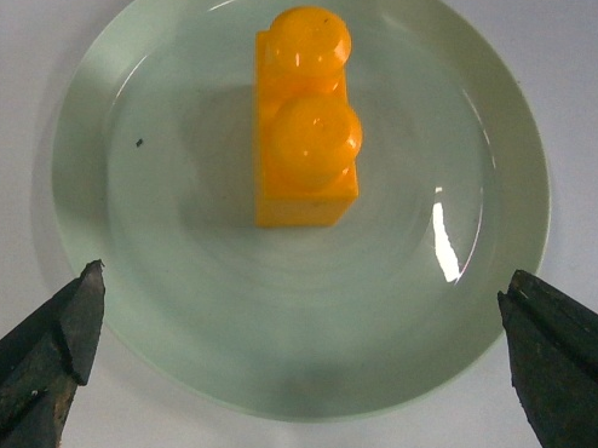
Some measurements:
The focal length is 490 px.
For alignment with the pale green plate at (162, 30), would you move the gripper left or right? Left
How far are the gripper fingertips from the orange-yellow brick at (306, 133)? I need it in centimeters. 5.7 centimeters
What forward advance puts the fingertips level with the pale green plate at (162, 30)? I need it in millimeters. 142 millimeters
